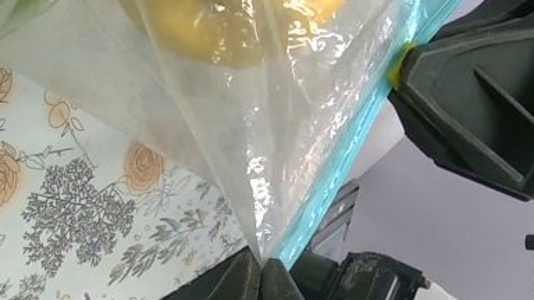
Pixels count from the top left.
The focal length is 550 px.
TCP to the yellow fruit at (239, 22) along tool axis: 36 mm
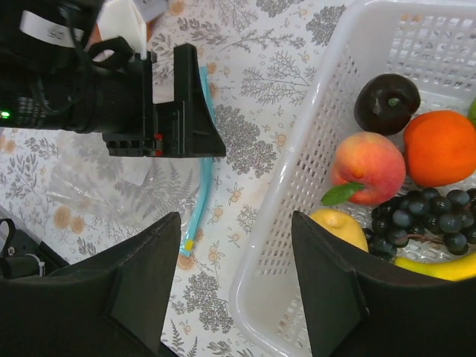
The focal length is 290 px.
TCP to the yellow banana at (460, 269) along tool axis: 31 mm
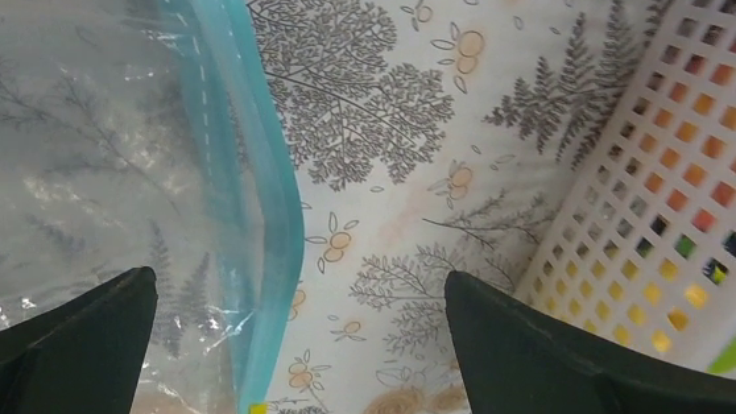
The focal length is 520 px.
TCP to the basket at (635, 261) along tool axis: 31 mm
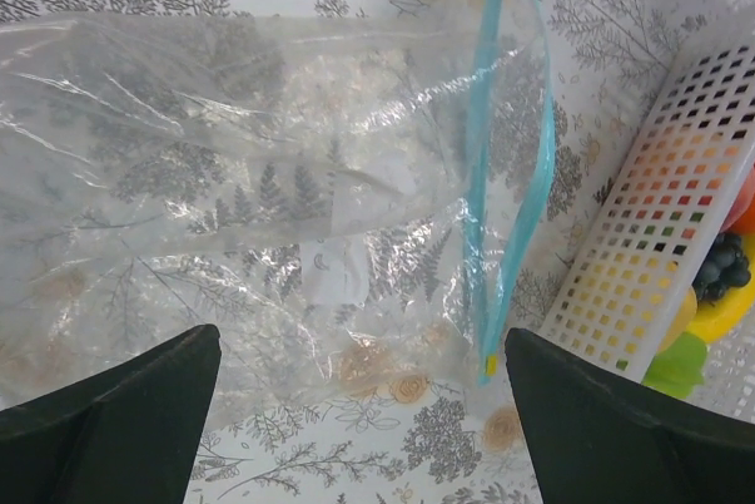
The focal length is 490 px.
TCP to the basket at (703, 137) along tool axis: 176 mm
